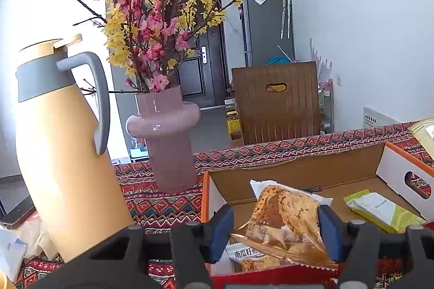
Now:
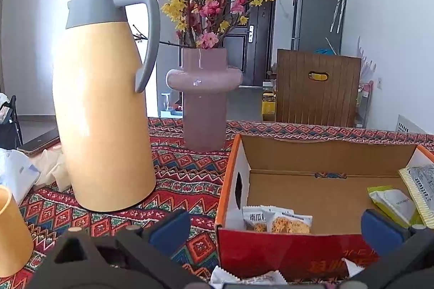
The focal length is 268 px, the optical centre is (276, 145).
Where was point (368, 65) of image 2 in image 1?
[324, 64]
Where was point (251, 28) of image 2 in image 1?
[203, 49]
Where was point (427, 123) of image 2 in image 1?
[392, 110]
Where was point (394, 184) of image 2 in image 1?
[370, 187]
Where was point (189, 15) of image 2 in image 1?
[136, 61]
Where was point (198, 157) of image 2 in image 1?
[173, 199]
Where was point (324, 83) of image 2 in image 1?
[284, 93]
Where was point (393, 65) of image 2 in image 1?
[349, 60]
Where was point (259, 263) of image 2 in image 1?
out of view
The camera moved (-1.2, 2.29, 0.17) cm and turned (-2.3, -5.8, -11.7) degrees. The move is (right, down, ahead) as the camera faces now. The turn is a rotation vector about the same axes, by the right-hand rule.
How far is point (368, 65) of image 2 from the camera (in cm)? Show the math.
Same point in image 1: (324, 64)
Lens distortion: too large to triangulate
Estimated depth ≈ 213.9 cm
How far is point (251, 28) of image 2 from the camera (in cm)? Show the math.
Same point in image 1: (203, 49)
Lens distortion: too large to triangulate
Estimated depth ≈ 446.2 cm
